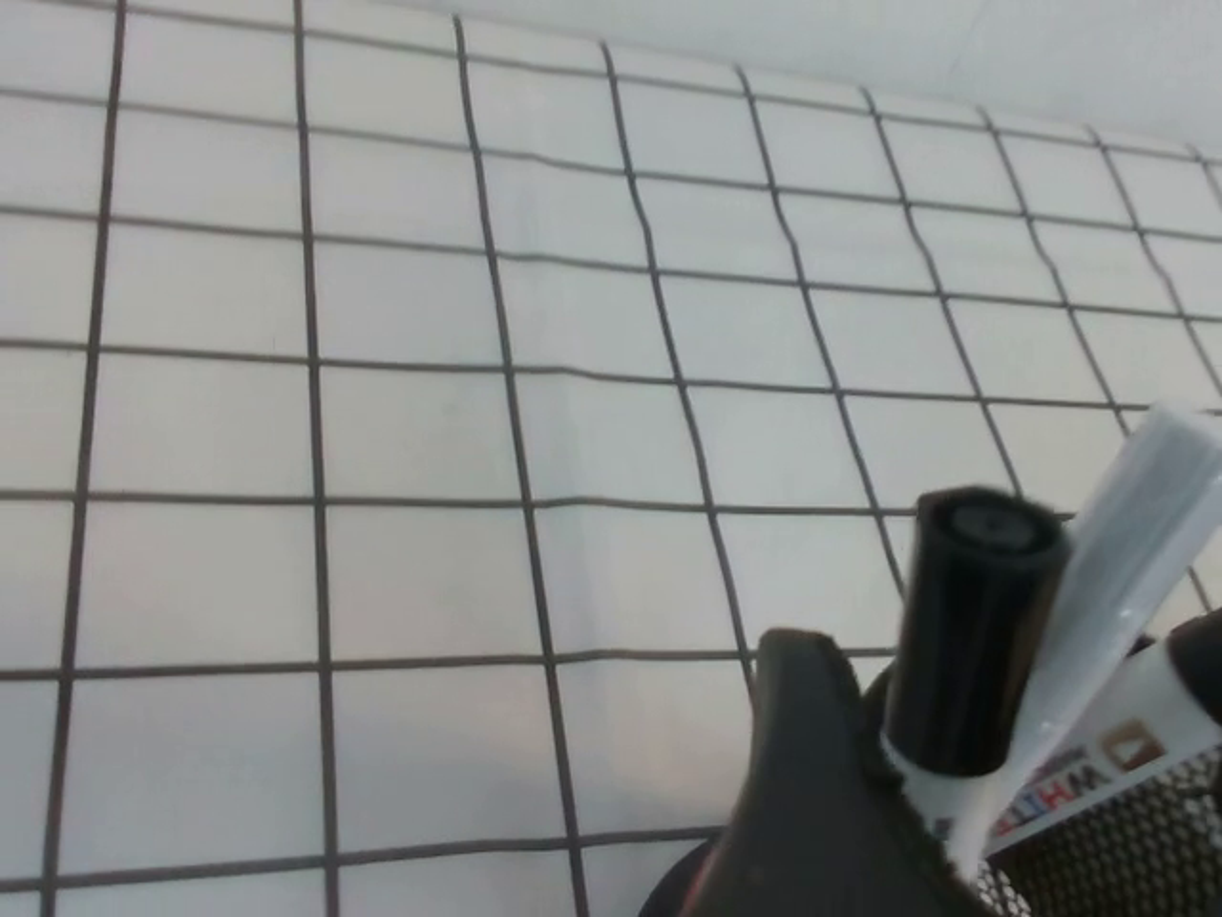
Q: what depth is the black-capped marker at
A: 0.122 meters.
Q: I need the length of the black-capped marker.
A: 0.038 meters.
